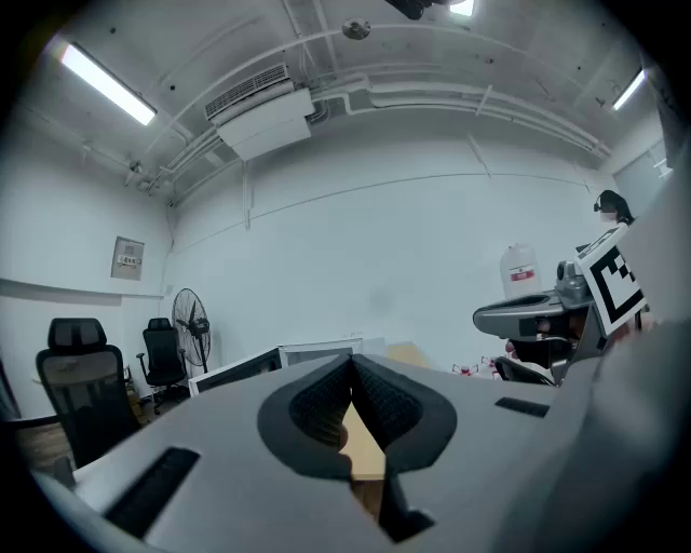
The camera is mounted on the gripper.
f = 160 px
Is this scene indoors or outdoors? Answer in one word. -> Indoors
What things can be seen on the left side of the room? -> Two black office chairs and a standing fan
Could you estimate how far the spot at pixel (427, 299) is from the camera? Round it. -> The spot at pixel (427, 299) sits about 117 cm away.
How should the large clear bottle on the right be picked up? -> Grip it firmly around its body and keep it upright so that it doesn't tip or spill.
